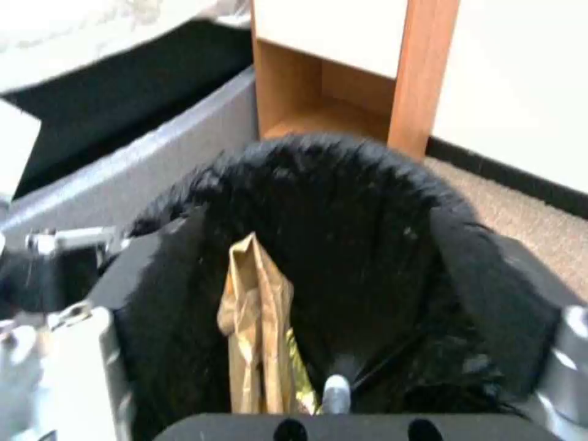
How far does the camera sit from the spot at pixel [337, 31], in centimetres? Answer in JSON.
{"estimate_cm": 59.0}
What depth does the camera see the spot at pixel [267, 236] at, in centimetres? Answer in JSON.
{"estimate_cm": 28.8}
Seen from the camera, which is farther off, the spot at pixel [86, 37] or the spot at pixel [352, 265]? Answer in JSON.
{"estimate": "spot at pixel [86, 37]"}
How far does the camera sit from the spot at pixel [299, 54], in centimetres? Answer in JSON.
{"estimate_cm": 88.3}
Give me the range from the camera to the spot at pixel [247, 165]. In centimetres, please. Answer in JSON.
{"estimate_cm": 26.1}
